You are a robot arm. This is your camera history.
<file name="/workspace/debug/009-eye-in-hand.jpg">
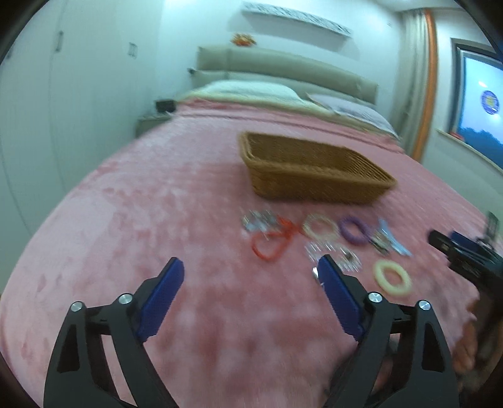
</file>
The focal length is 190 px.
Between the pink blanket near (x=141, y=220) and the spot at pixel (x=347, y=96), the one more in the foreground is the pink blanket near (x=141, y=220).
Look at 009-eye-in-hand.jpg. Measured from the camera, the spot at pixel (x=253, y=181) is 27.6 cm away.
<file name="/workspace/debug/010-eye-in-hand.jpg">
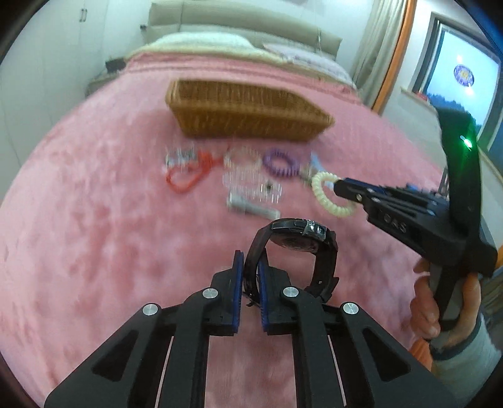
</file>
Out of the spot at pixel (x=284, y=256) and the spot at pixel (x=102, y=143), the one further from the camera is the spot at pixel (x=102, y=143).
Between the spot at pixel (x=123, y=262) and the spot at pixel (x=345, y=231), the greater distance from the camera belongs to the spot at pixel (x=345, y=231).
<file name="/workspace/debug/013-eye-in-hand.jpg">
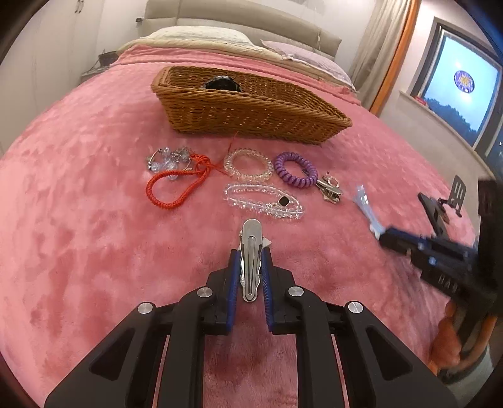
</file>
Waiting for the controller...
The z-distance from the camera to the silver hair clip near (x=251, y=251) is 12.3 cm.
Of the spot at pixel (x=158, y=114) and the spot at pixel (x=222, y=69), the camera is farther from the spot at pixel (x=222, y=69).
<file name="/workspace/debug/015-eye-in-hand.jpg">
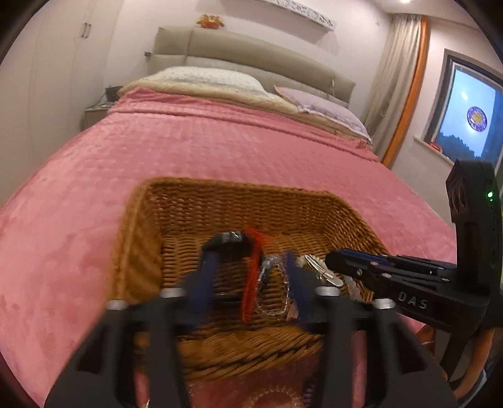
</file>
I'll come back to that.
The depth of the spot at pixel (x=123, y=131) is 44.2 cm.
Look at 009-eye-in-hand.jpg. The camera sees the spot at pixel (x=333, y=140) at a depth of 78.6 cm.
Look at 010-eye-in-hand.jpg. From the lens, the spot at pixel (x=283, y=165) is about 26.6 cm away.
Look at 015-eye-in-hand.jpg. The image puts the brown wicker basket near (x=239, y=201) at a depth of 22.8 cm.
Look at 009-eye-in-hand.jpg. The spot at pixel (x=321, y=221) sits 25.6 cm from the camera.
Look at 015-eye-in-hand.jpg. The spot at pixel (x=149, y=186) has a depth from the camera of 17.8 cm.
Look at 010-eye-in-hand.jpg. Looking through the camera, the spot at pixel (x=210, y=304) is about 6.9 cm away.
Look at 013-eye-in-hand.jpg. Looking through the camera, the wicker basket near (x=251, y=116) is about 20.8 cm away.
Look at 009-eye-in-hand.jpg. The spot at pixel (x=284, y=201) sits 28.6 cm from the camera.
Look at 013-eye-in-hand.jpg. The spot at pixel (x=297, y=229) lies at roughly 15.6 cm from the camera.
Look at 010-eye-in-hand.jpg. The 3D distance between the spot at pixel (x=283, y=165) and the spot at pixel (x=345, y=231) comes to 12.5 cm.
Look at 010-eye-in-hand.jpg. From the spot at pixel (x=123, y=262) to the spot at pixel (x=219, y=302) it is 10.7 cm.
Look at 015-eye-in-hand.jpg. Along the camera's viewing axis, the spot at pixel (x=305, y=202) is 26.0 cm out.
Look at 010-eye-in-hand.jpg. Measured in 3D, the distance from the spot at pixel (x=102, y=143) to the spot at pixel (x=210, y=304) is 29.9 cm.
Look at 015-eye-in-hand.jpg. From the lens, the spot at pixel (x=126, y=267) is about 10.5 cm away.
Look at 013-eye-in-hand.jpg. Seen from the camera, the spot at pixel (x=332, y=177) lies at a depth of 22.7 cm.
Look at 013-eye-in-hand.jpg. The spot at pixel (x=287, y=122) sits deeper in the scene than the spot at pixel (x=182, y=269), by 12.1 cm.
